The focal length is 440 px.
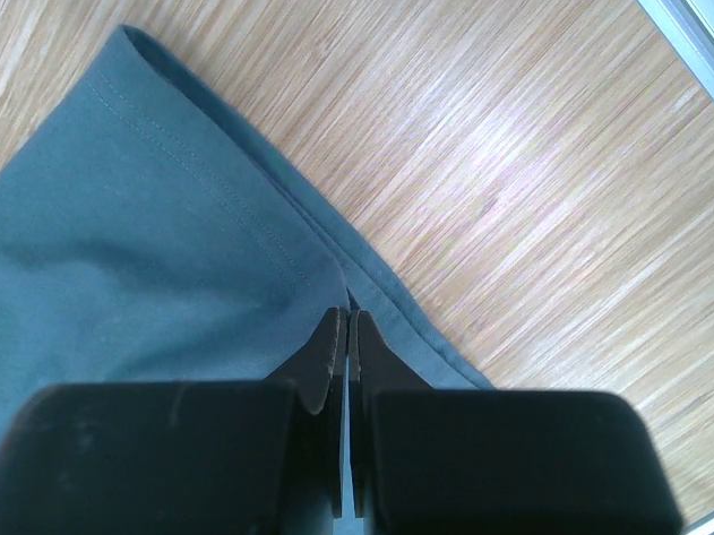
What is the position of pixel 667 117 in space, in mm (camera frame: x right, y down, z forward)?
(122, -59, 173)

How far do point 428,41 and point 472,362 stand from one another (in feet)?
0.47

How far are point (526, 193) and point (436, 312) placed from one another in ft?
0.21

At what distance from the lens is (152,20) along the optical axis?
0.16m

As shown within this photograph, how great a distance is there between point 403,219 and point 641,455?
0.16 meters

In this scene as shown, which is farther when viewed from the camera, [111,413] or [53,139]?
[53,139]

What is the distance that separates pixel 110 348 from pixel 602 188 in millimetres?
227

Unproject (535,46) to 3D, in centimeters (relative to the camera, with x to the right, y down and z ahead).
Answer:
(6.6, -8.1, 16.2)

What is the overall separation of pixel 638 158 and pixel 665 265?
0.05 meters

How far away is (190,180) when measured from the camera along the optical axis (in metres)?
0.17

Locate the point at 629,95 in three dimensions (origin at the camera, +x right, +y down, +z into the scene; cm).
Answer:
(10.5, -6.6, 16.9)

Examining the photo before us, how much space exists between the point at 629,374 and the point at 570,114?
0.14 metres

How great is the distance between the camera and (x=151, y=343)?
19.9 centimetres

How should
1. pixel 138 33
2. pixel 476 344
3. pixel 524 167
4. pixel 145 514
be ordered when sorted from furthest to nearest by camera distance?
pixel 476 344 > pixel 524 167 > pixel 138 33 > pixel 145 514

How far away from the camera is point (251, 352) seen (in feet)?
0.66

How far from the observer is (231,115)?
0.17 metres

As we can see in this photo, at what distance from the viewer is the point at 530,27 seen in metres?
0.16

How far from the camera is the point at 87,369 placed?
20.6 centimetres

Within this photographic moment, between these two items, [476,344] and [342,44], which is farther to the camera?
[476,344]

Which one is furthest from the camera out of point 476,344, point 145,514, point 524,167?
point 476,344

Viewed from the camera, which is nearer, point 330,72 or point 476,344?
point 330,72

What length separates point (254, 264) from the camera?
0.610ft

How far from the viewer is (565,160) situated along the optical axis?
0.586 feet
